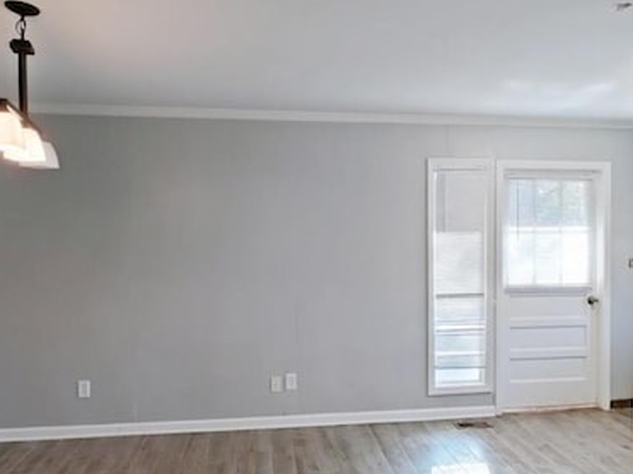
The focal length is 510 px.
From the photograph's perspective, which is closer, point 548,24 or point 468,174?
point 548,24

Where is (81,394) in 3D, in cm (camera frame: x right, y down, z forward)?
(-179, 121, 391)

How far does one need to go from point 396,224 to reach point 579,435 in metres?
2.14

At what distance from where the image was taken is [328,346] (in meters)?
4.12

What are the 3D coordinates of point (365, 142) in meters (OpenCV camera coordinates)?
(0.41, -0.77, 4.18)

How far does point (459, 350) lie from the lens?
427 centimetres

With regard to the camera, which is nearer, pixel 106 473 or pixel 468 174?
pixel 106 473

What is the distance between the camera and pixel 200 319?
4031mm

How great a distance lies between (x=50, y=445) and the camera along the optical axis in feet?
12.3

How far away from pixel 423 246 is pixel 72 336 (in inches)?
112

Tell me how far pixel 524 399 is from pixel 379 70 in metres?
3.06

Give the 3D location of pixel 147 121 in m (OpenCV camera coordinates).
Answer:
(-1.30, -0.89, 4.01)

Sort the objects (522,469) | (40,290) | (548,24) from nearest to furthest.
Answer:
(548,24)
(522,469)
(40,290)

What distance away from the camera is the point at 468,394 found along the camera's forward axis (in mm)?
4248

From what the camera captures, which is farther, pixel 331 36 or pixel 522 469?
pixel 522 469

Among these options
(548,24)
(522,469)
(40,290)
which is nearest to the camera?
(548,24)

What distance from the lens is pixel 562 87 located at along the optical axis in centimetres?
346

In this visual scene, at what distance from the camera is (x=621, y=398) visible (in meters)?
4.41

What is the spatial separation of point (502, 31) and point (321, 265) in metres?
2.22

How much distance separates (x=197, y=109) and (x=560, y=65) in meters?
2.58

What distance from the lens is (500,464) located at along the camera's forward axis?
3.31 metres

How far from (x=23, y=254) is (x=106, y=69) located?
5.56ft

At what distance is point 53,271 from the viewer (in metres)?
3.93
